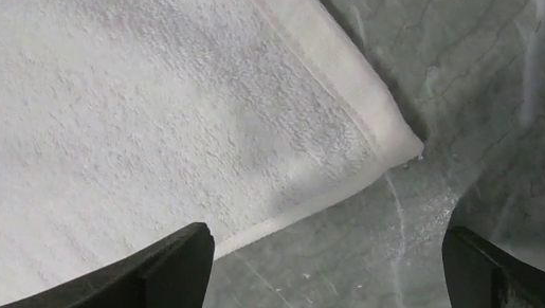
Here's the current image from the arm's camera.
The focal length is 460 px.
Give the depth of the spot at <163, 123> relative to the camera. Use centimetres. Round it.
Answer:
18
What distance separates the spot at <79, 169> from the camera, in centimetres? Round it.
Answer:
22
Relative to the camera, is the spot at <492, 134> farther off than the spot at <222, 231>? True or false?
Answer:
False
Would you say the spot at <69, 83> is behind the spot at <370, 263>, depth-wise, from the camera's view? True or false?
Answer:
True
Give the depth of the spot at <117, 8> relative to the camera. Use centimetres. Round it.
Answer:
17
